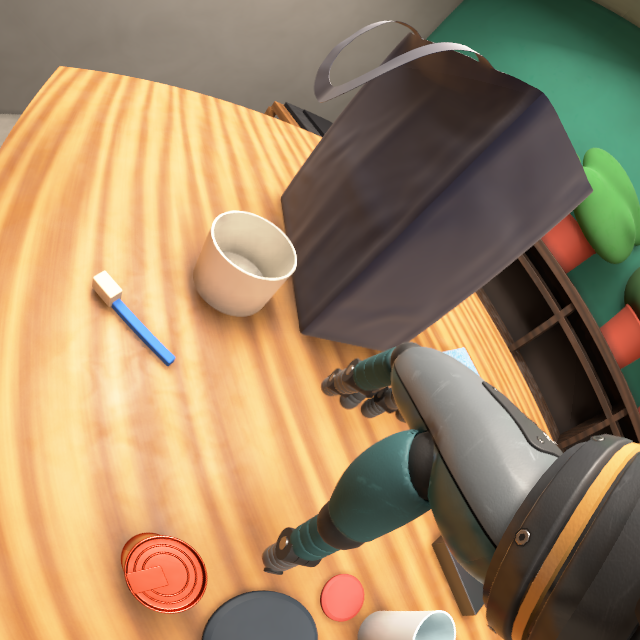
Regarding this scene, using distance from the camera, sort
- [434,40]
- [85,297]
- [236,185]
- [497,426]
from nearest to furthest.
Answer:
[497,426]
[85,297]
[236,185]
[434,40]

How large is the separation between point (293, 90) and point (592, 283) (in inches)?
88.63

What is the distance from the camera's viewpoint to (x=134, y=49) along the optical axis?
1237 millimetres

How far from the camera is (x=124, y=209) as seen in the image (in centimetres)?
37.7

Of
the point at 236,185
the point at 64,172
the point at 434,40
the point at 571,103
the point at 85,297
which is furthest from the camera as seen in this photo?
the point at 434,40

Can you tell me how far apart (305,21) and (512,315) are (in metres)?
2.168

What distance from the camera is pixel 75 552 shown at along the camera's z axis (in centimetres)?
15.9

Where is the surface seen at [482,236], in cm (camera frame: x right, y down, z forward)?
(18.3, -9.4, 33.0)

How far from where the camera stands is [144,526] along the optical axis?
20.7cm

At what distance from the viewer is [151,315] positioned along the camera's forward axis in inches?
12.81

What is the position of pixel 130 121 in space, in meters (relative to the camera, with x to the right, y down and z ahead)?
(-0.375, -0.393, 0.489)

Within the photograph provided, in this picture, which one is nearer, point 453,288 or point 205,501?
point 205,501

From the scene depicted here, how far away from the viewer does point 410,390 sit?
11.0 cm

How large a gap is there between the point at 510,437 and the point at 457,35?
275.3 centimetres

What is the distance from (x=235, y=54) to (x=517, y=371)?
2275 mm

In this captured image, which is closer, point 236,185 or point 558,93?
point 236,185

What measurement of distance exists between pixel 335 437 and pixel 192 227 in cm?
34.6

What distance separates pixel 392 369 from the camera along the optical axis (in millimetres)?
131

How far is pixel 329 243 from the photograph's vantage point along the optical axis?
0.429m

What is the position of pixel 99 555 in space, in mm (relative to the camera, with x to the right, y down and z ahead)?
(-175, 186, 170)

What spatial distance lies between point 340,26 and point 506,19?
1167 millimetres

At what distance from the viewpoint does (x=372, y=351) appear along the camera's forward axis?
512 mm

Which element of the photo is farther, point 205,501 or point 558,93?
point 558,93
